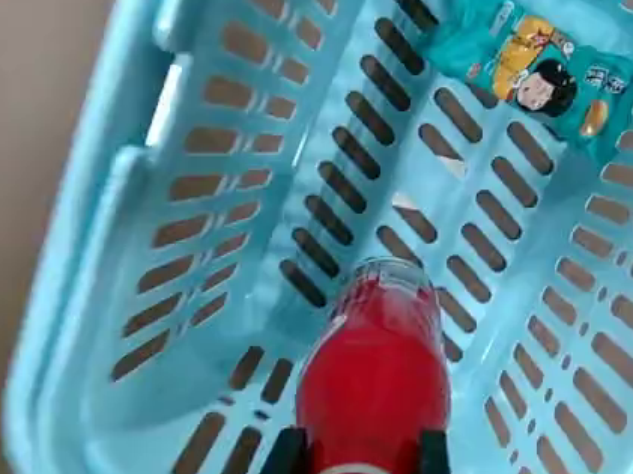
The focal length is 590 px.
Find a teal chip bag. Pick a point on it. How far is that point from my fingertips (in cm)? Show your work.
Where the fingertips would meet: at (364, 465), depth ≈ 15.6 cm
Teal chip bag: at (581, 91), depth ≈ 30.2 cm
Ahead = object depth - fingertip depth = 30.2 - 15.6 = 14.6 cm
Right of the fingertips ≈ 10.5 cm
Down from the fingertips ≈ -14.7 cm
Total distance = √(ahead² + right² + down²) = √(14.6² + 10.5² + (-14.7)²) = 23.2 cm
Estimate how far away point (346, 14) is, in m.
0.318
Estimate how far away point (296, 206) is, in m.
0.355
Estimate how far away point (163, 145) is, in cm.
18.8
